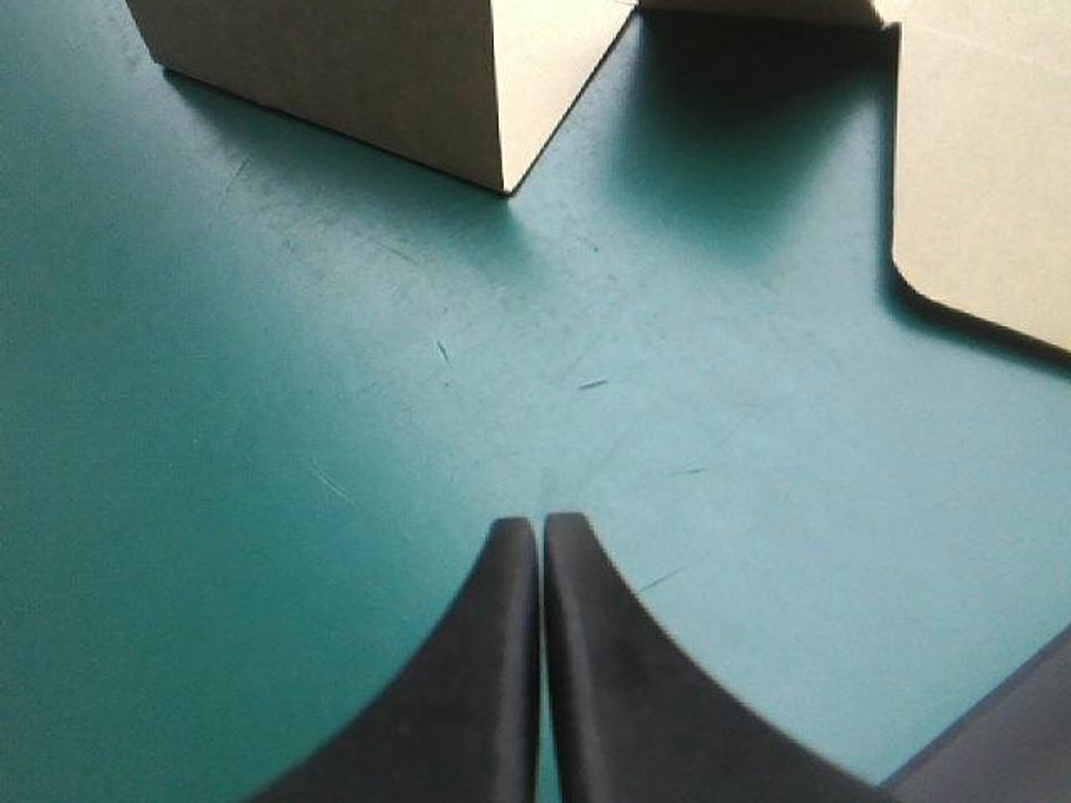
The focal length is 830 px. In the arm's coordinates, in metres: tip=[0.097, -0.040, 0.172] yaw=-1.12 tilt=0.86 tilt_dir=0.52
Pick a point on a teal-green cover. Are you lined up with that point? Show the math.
Teal-green cover: at (253, 420)
Where the gripper would land if it went straight down: (575, 680)
Gap right in the image ≈ -0.101 m
Gap up in the image ≈ 0.085 m
Image right, in the arm's axes = (cos(yaw), sin(yaw)) = (cos(-1.12), sin(-1.12)) = (0.436, -0.900)
Image up, in the arm's axes = (-sin(yaw), cos(yaw)) = (0.900, 0.436)
Move = gap right × image right + gap up × image up = -0.101 × (0.436, -0.900) + 0.085 × (0.900, 0.436) = (0.032, 0.128) m
Goal = tip + move = (0.097, -0.040) + (0.032, 0.128) = (0.129, 0.088) m
Length of the move = √(0.032² + 0.128²) = 0.132 m
Lined up (within 0.02 m)? 0.132 ≥ 0.02, so no
